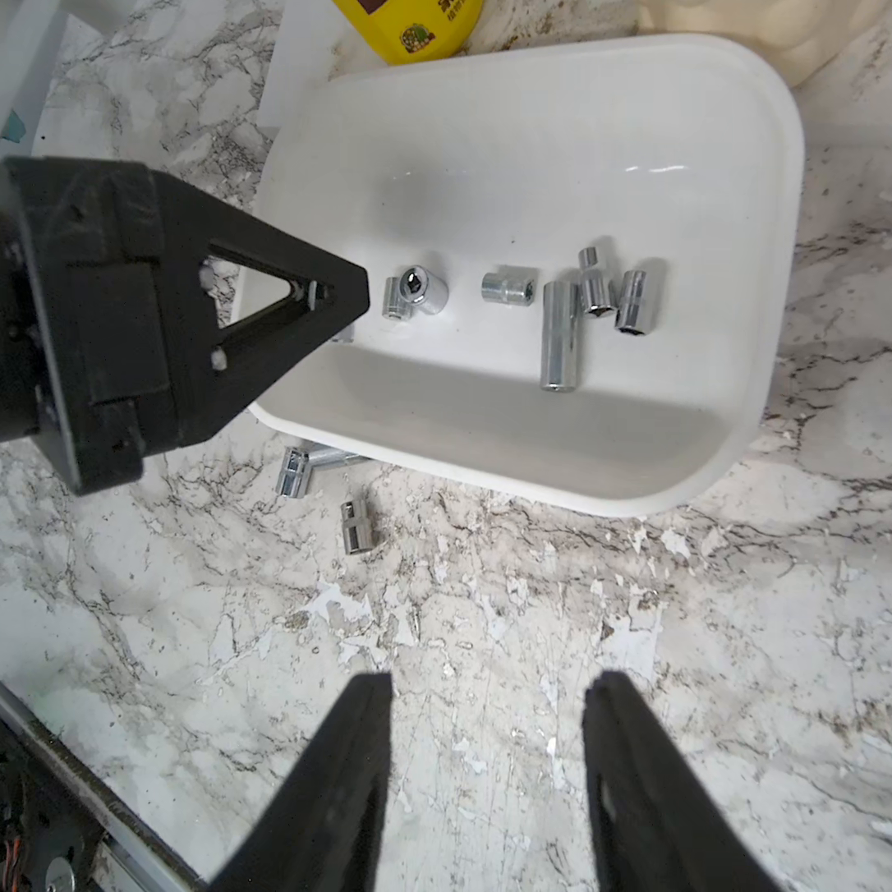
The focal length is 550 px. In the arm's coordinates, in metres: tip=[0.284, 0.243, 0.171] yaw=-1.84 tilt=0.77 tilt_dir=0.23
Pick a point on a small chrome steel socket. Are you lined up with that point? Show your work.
Small chrome steel socket: at (559, 294)
Going straight down, the gripper lands at: (634, 591)
Error right in the picture ≈ -0.025 m
Error up in the picture ≈ 0.126 m
Picture right, in the arm's axes = (cos(yaw), sin(yaw)) = (cos(-1.84), sin(-1.84)) = (-0.266, -0.964)
Picture up, in the arm's axes = (-sin(yaw), cos(yaw)) = (0.964, -0.266)
Move = error right × picture right + error up × picture up = -0.025 × (-0.266, -0.964) + 0.126 × (0.964, -0.266) = (0.128, -0.009) m
Goal = tip + move = (0.284, 0.243) + (0.128, -0.009) = (0.412, 0.234) m
Distance to move = √(0.128² + (-0.009)²) = 0.128 m
Lined up (within 0.02 m)? 0.128 ≥ 0.02, so no
